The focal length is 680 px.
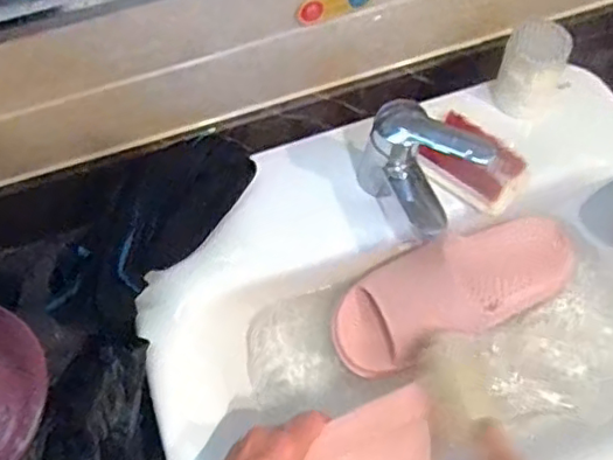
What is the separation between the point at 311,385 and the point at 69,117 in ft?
1.070

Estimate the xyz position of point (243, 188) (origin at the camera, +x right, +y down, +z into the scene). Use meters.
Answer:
(-0.057, -0.037, 0.614)

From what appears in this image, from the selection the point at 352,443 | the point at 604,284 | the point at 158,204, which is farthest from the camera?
the point at 604,284

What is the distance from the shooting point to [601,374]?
61.3cm

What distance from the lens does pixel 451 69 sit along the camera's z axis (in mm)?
701

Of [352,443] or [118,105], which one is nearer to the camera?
[352,443]

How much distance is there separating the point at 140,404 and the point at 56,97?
268 millimetres

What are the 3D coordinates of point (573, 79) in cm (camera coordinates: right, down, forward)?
(25.8, -14.5, 66.5)

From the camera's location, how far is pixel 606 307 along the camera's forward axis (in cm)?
64.1

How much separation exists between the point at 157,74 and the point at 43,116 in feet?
0.346

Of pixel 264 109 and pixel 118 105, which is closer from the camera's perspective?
pixel 118 105

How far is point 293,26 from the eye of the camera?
0.604 meters

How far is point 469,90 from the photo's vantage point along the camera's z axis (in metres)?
0.677

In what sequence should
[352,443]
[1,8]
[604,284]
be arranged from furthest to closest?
[604,284], [352,443], [1,8]

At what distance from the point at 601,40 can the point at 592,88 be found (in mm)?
137

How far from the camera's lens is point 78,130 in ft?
2.033

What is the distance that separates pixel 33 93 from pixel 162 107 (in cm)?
11.5

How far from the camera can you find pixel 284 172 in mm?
627

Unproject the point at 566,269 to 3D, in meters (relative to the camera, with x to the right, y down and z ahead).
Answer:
(0.241, 0.036, 0.637)

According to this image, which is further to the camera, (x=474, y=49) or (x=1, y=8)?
(x=474, y=49)

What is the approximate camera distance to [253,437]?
462 mm

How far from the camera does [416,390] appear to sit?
0.527m

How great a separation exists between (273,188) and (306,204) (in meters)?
0.033
